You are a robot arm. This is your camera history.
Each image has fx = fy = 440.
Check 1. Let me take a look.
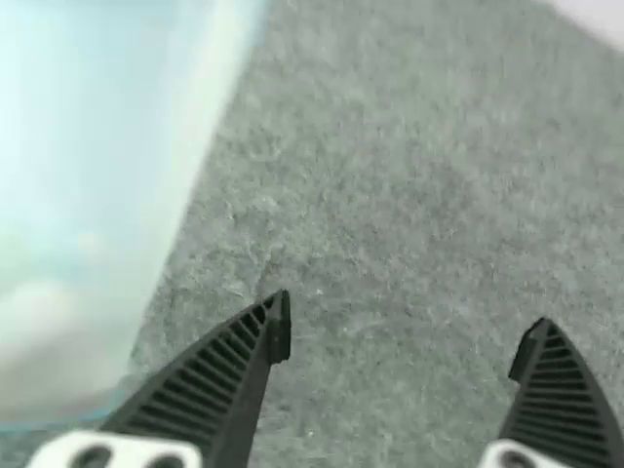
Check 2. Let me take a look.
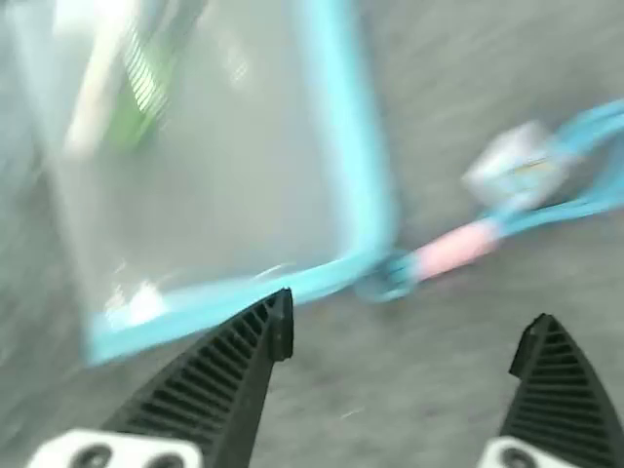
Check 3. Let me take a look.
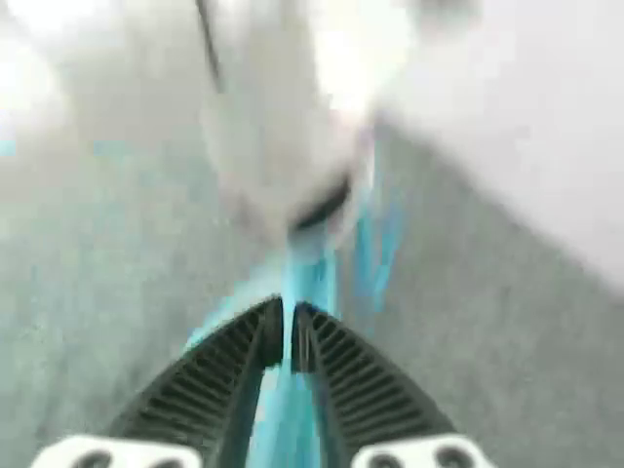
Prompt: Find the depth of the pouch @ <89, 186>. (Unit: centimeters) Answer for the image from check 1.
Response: 26

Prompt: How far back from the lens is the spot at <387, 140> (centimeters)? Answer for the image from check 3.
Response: 45

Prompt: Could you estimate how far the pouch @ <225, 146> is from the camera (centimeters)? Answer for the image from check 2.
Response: 20

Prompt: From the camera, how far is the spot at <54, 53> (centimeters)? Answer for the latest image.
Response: 41

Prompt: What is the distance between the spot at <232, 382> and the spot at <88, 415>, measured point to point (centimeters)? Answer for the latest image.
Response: 21

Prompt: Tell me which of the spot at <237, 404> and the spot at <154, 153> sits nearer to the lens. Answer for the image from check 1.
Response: spot at <237, 404>

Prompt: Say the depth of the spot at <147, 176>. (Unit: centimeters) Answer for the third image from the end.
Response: 27

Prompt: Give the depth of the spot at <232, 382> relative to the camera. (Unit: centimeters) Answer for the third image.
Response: 10

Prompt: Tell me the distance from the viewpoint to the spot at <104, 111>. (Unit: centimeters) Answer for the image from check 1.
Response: 28

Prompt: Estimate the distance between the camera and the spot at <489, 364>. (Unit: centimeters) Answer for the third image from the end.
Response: 26

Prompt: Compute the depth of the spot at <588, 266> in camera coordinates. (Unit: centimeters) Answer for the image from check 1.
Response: 29

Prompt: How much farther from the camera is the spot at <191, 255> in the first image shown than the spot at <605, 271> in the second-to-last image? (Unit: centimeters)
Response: 5

